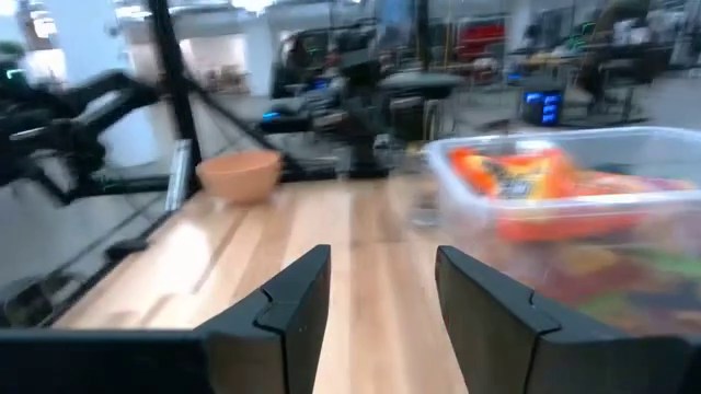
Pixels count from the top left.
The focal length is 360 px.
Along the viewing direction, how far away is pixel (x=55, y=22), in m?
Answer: 3.220
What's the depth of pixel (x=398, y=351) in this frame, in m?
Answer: 0.314
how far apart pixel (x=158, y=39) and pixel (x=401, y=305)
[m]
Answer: 0.644
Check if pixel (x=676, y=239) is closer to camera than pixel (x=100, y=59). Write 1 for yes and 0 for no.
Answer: 1
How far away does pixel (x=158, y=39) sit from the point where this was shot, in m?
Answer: 0.654
